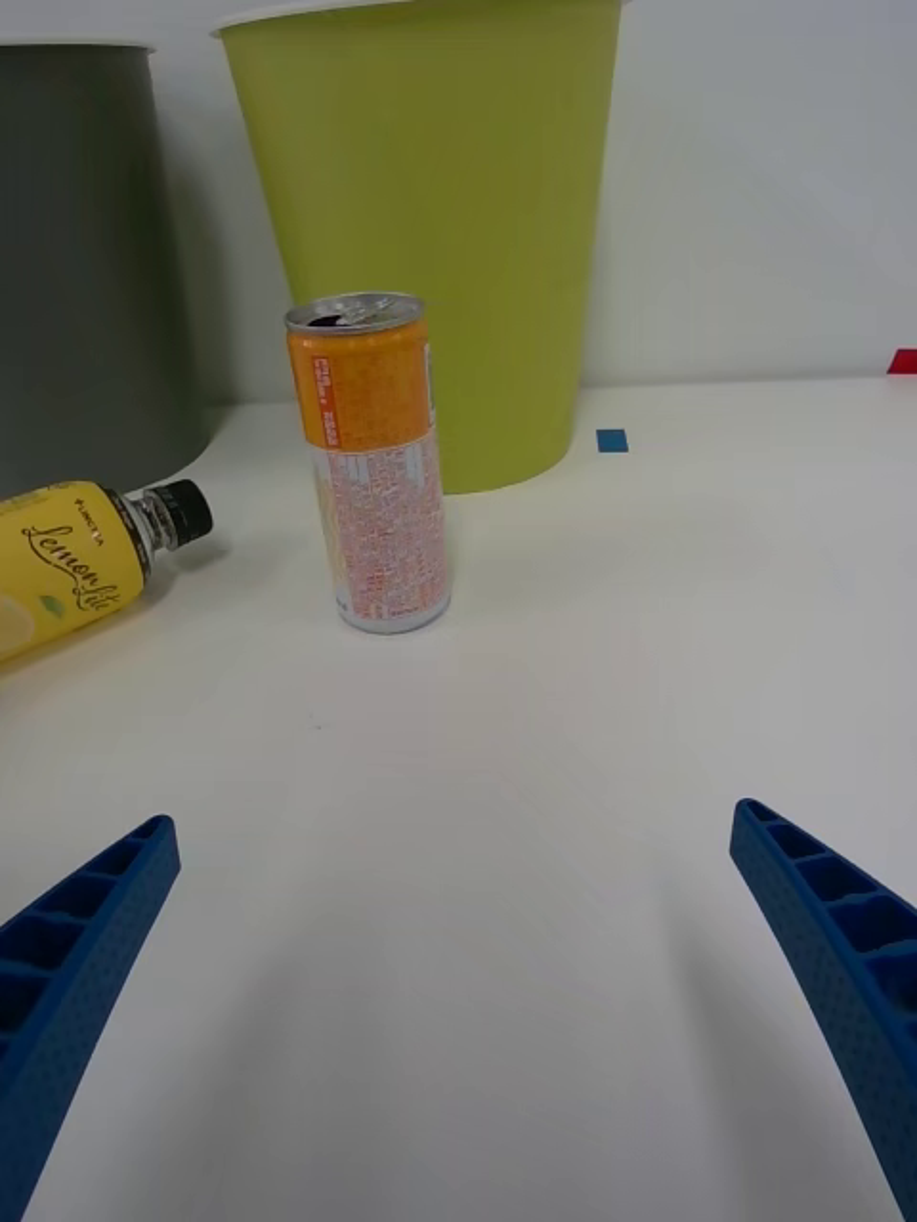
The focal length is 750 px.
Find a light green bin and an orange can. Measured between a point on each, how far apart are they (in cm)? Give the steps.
Light green bin: at (444, 210), depth ≈ 34.5 cm
Orange can: at (375, 464), depth ≈ 28.3 cm
Gap across the image ≈ 13.3 cm
Depth gap = 34.5 - 28.3 = 6.2 cm
Straight-line distance = √(gap across the image² + depth gap²) = √(13.3² + 6.2²) = 14.7 cm
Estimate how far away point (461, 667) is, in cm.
31.2
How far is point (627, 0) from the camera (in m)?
0.44
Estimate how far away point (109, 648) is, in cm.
33.8
